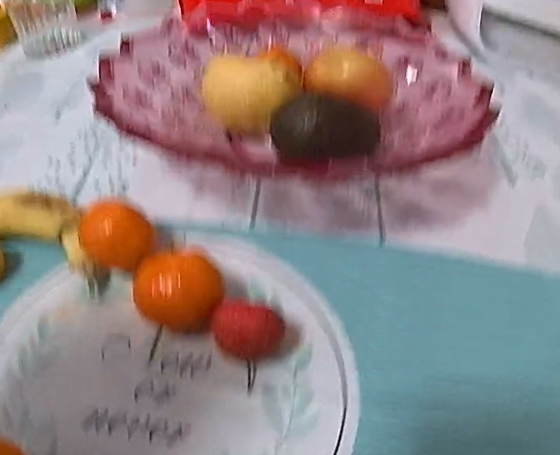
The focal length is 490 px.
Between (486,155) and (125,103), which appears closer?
(125,103)

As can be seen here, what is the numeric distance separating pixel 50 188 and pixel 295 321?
21.1cm

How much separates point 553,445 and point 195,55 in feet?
1.244

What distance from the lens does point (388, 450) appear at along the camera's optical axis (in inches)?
7.90

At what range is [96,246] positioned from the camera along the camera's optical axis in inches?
9.69

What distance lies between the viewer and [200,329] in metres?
0.244

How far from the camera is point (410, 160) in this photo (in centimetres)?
23.9

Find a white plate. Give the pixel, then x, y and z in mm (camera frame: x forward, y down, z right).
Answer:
(272, 386), at (222, 75, -2)

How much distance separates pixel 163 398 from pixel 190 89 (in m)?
0.256

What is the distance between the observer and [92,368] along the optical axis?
22.4 centimetres

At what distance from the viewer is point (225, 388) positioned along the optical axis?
0.220 metres

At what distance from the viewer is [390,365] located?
0.765ft

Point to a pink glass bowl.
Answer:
(154, 86)

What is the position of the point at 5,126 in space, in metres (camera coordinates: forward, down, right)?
(0.407, -0.112, -0.253)

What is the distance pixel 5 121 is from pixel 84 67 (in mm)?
114

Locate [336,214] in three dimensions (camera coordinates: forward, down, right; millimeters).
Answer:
(311, -9, 36)

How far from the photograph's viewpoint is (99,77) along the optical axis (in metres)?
0.310

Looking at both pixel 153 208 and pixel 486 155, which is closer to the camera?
pixel 153 208

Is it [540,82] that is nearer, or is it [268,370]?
[268,370]
